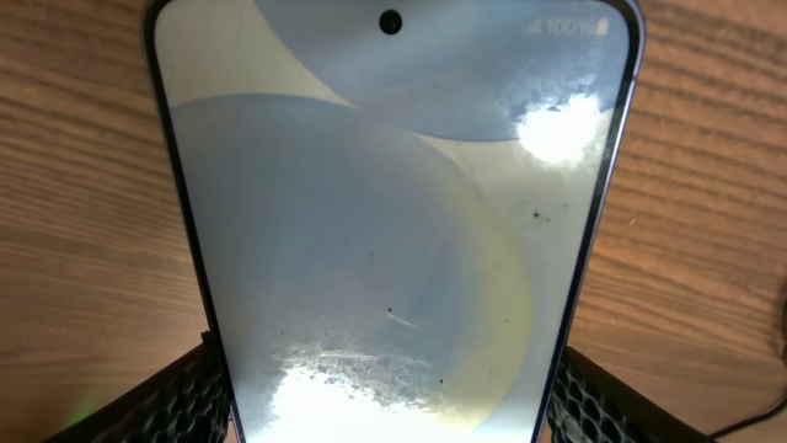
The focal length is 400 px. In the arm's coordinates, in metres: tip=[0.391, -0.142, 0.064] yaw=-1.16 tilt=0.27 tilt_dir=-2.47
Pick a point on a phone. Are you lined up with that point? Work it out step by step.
Phone: pixel (395, 128)
Where the gripper would land: (390, 363)
Error right in the picture ~ 0.001 m
Error up in the picture ~ 0.057 m
Picture right, in the arm's axes = (cos(yaw), sin(yaw)) = (cos(-1.16), sin(-1.16)) = (0.399, -0.917)
Picture up, in the arm's axes = (-sin(yaw), cos(yaw)) = (0.917, 0.399)
Move = error right * picture right + error up * picture up = 0.001 * (0.399, -0.917) + 0.057 * (0.917, 0.399) = (0.053, 0.022) m
New position = tip + move = (0.391, -0.142) + (0.053, 0.022) = (0.444, -0.120) m
Length of the move = sqrt(0.053**2 + 0.022**2) = 0.057 m
Lined up (within 0.02 m)? 0.057 >= 0.02, so no
